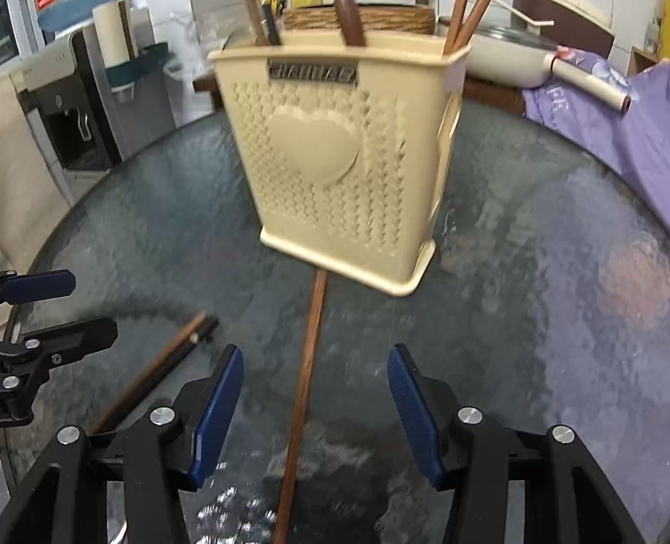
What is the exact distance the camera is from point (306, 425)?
173 mm

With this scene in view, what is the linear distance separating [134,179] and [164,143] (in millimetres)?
104

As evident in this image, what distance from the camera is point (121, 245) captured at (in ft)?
0.939

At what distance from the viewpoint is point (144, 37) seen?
0.654 meters

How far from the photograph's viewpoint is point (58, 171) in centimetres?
78.6

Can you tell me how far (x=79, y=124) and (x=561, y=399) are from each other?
109.6cm

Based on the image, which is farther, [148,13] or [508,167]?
[148,13]

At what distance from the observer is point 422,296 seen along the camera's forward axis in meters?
0.231

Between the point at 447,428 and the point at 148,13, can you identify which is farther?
the point at 148,13

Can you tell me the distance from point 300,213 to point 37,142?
1.070 meters

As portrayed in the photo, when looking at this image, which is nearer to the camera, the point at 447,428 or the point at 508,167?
the point at 447,428

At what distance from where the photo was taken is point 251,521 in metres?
0.135

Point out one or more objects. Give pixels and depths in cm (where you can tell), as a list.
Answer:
- single brown chopstick (301, 403): 18.3 cm
- purple flowered cloth (658, 141)
- water dispenser (64, 98)
- rice cooker (565, 16)

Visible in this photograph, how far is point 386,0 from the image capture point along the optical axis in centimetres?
79.6

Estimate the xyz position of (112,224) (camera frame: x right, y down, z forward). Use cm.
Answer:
(-24.9, -5.3, 31.3)

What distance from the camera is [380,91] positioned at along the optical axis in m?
0.134

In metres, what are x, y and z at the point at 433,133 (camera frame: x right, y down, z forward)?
(0.046, -0.063, 0.140)

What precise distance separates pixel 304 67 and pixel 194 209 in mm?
220
